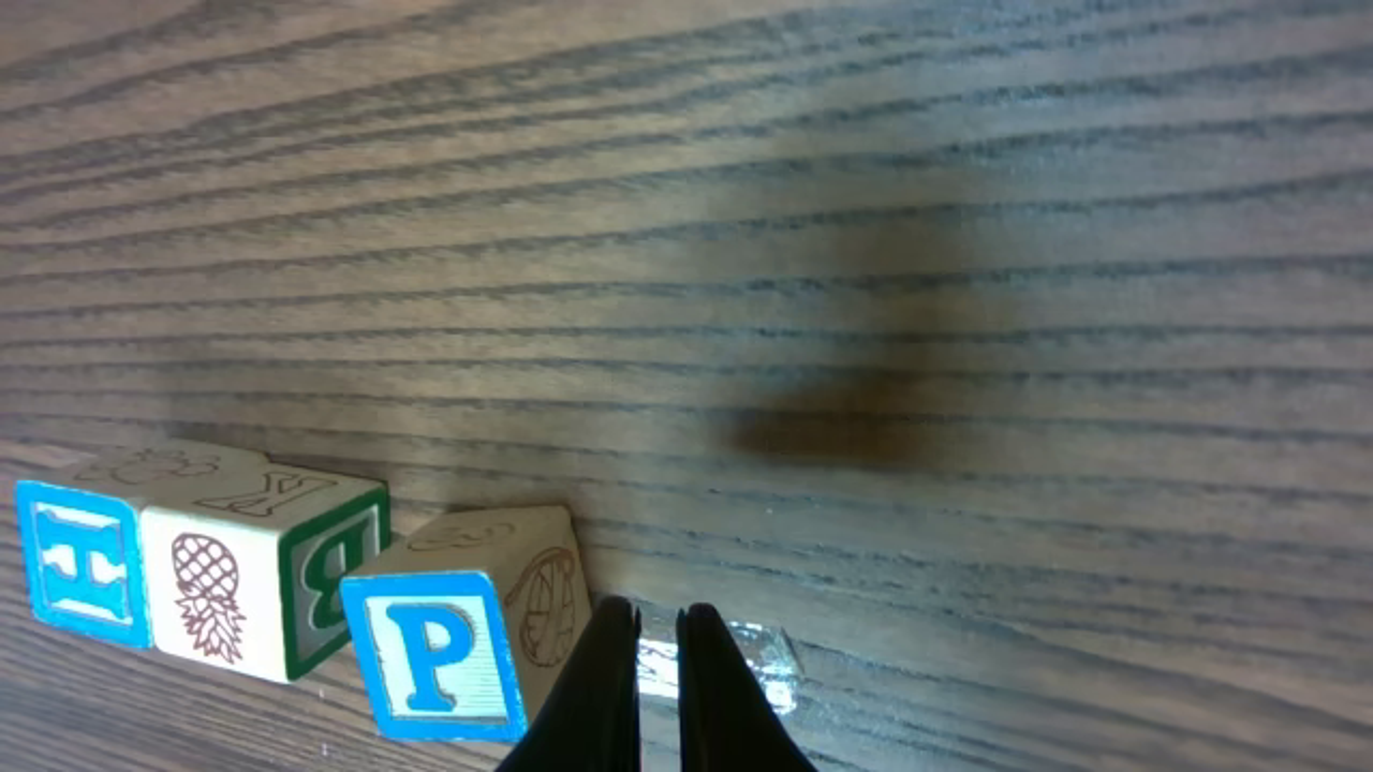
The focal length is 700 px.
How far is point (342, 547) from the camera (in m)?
0.134
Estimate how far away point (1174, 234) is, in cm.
10.1
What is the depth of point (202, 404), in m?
0.156
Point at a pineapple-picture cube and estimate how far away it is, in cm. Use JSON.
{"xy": [254, 543], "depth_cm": 11.9}
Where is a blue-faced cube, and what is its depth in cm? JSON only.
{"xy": [468, 603], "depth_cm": 11.0}
